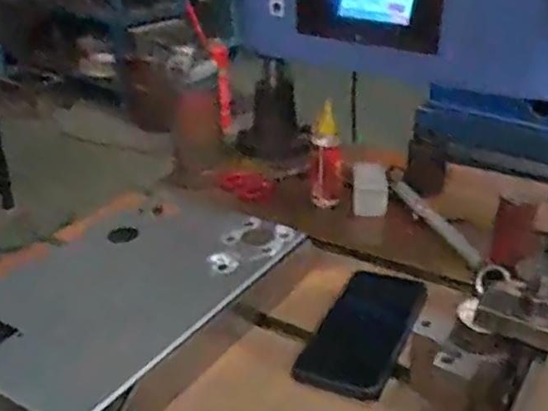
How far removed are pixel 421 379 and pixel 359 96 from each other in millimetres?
649

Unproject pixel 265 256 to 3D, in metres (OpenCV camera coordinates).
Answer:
(-0.008, 0.051, 0.641)

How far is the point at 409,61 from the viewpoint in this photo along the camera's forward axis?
108.7 cm

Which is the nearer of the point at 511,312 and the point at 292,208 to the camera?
the point at 511,312

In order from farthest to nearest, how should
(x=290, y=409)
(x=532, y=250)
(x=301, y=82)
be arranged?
(x=301, y=82) → (x=532, y=250) → (x=290, y=409)

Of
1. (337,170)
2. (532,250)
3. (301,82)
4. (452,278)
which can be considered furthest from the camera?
(301,82)

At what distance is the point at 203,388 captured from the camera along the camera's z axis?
1.789ft

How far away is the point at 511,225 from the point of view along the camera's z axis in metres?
0.651

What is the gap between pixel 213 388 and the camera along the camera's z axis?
542 millimetres

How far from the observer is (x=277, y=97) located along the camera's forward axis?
1020 mm

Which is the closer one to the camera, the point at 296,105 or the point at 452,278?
the point at 452,278

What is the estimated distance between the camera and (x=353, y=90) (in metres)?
1.072

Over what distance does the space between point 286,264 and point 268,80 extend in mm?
442

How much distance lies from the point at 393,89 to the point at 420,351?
659 mm

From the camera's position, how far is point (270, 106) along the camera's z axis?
102.0 cm

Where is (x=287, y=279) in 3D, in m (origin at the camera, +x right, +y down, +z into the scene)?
(0.014, 0.074, 0.646)

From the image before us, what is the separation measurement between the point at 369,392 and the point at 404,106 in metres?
0.693

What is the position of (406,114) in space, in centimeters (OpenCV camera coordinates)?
(23.5, -16.2, 112.6)

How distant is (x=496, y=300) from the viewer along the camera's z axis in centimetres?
46.8

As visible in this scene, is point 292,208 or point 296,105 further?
point 296,105

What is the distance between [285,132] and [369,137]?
166 mm

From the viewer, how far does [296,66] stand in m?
1.014

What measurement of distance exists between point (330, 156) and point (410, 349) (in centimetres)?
32.5
